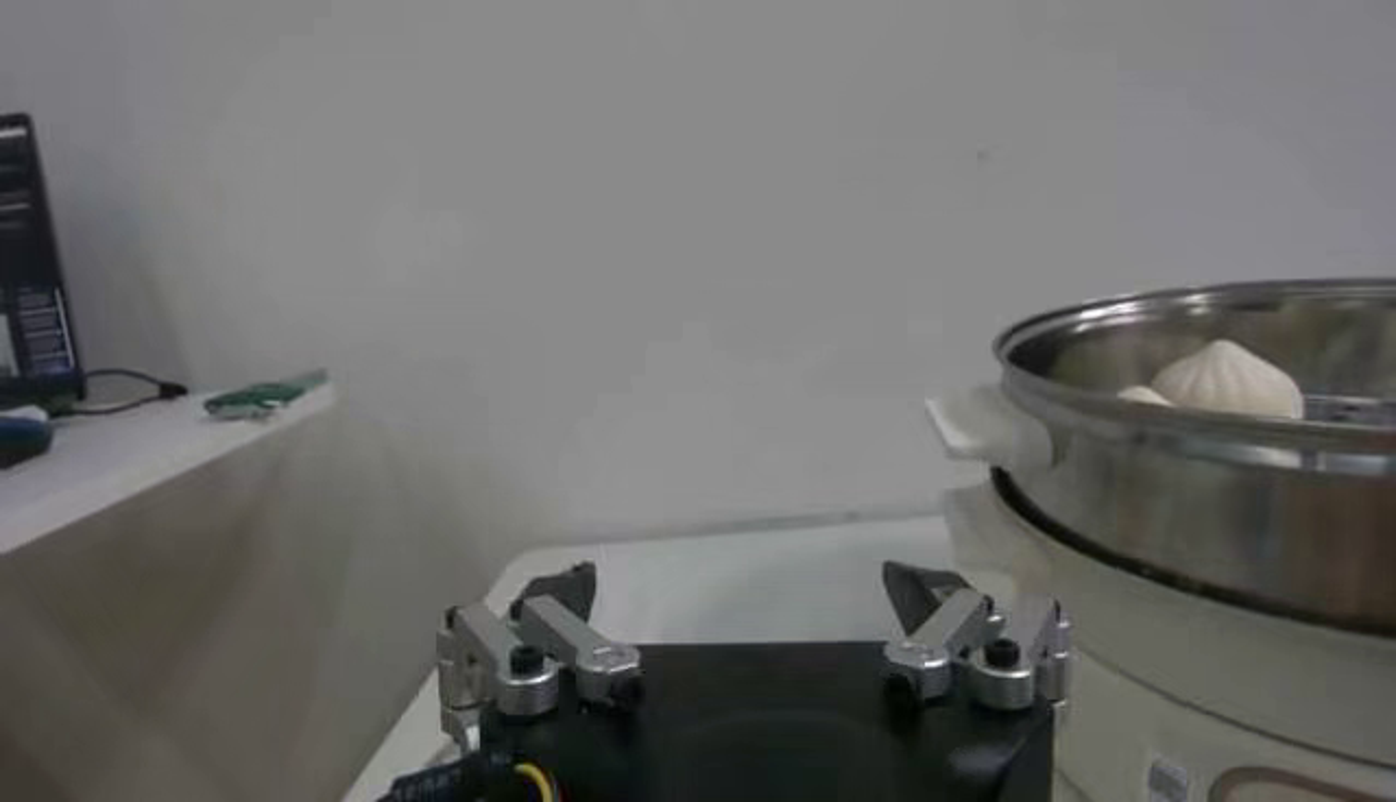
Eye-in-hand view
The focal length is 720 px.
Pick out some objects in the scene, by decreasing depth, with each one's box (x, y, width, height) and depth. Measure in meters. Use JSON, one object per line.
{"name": "black monitor", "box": [0, 113, 85, 295], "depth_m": 0.634}
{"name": "white steamed bun", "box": [1152, 340, 152, 78], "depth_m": 0.400}
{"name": "white electric steamer pot", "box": [929, 279, 467, 523], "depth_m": 0.256}

